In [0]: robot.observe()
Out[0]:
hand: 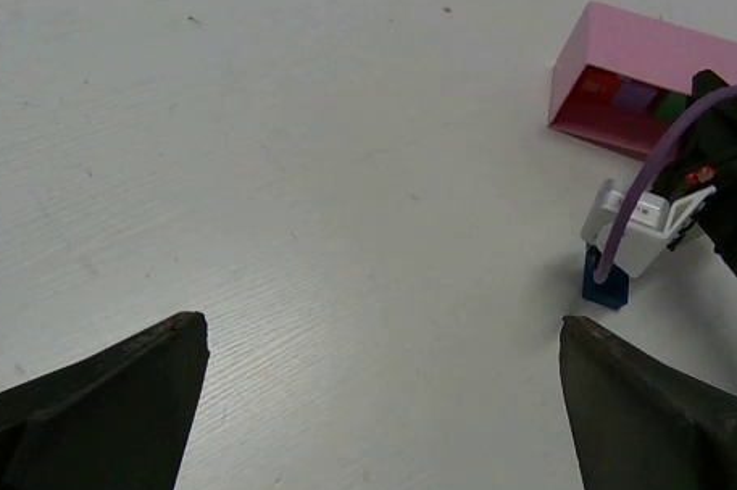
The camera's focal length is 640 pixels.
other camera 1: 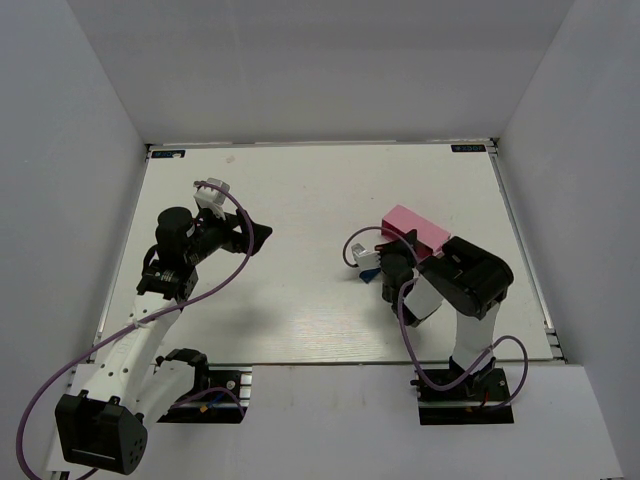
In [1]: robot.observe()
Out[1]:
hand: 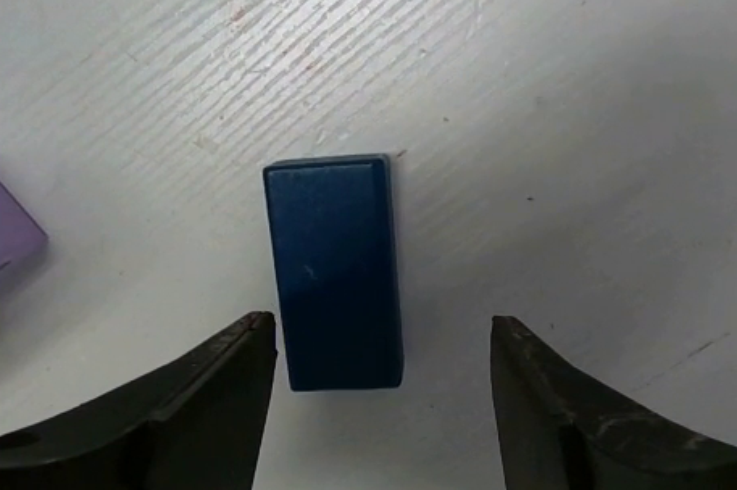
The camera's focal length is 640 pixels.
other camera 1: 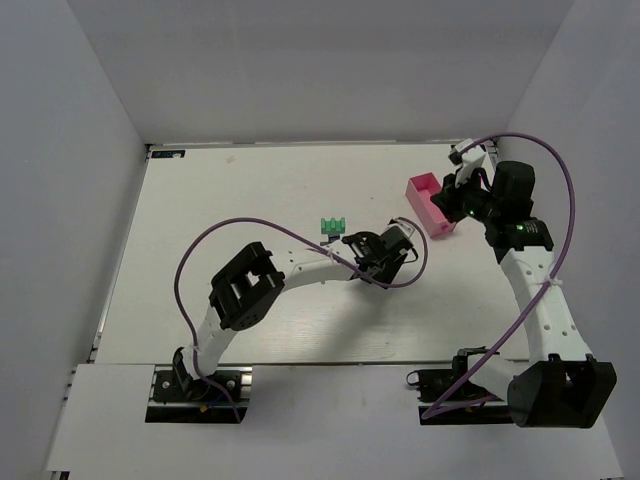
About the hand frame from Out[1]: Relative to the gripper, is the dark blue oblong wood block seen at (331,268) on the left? Yes
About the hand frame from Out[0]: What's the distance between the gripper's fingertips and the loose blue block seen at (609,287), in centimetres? Around 33.3 centimetres, I'd say.
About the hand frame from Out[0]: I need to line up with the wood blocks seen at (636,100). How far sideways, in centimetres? Close to 17.8 centimetres right.
